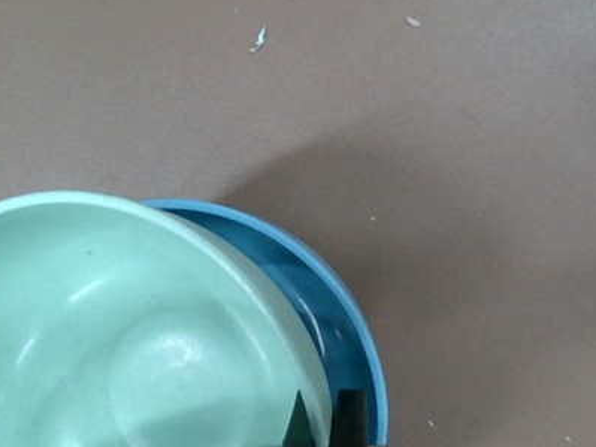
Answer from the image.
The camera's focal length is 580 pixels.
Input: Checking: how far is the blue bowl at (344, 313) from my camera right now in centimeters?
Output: 20.6
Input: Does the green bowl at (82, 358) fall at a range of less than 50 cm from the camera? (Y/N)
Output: Y.
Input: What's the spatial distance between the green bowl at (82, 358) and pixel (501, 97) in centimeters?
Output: 17.0
